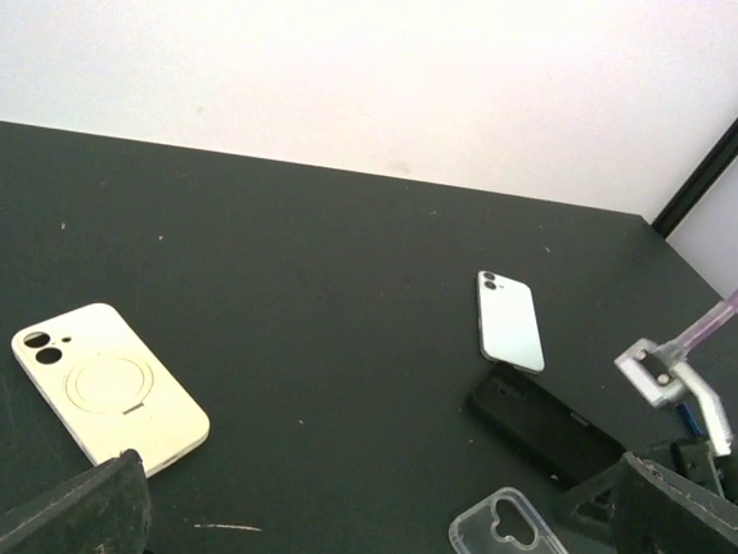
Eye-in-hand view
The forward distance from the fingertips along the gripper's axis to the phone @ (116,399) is 8.5 inches.
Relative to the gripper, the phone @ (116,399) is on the left.
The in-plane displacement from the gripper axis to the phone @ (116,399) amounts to 7.3 inches left and 5.3 inches down.
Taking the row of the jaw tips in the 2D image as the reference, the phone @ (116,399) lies above it.
